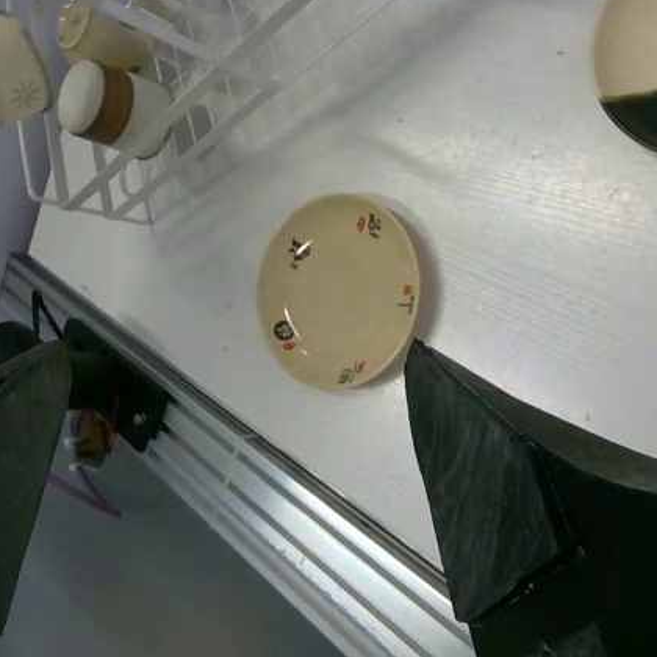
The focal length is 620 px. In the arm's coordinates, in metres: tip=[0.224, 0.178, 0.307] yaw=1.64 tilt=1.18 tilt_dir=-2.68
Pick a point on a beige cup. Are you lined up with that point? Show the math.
Beige cup: pixel (2, 88)
Going straight down, the gripper lands at: (591, 368)
Gap right in the picture ≈ -0.296 m
Gap up in the picture ≈ 0.191 m
Picture right, in the arm's axes = (cos(yaw), sin(yaw)) = (cos(1.64), sin(1.64)) = (-0.069, 0.998)
Picture up, in the arm's axes = (-sin(yaw), cos(yaw)) = (-0.998, -0.069)
Move = gap right · picture right + gap up · picture up = -0.296 · (-0.069, 0.998) + 0.191 · (-0.998, -0.069) = (-0.170, -0.309) m
Goal = tip + move = (0.224, 0.178) + (-0.170, -0.309) = (0.054, -0.131) m
Distance to move = √((-0.170)² + (-0.309)²) = 0.353 m
Lined up (within 0.02 m)? 0.353 ≥ 0.02, so no
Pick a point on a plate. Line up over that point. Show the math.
Plate: pixel (340, 279)
Going straight down, the gripper lands at: (591, 368)
Gap right in the picture ≈ -0.174 m
Gap up in the picture ≈ 0.071 m
Picture right, in the arm's axes = (cos(yaw), sin(yaw)) = (cos(1.64), sin(1.64)) = (-0.069, 0.998)
Picture up, in the arm's axes = (-sin(yaw), cos(yaw)) = (-0.998, -0.069)
Move = gap right · picture right + gap up · picture up = -0.174 · (-0.069, 0.998) + 0.071 · (-0.998, -0.069) = (-0.059, -0.179) m
Goal = tip + move = (0.224, 0.178) + (-0.059, -0.179) = (0.165, -0.001) m
Distance to move = √((-0.059)² + (-0.179)²) = 0.188 m
Lined up before the move (within 0.02 m)? 0.188 ≥ 0.02, so no
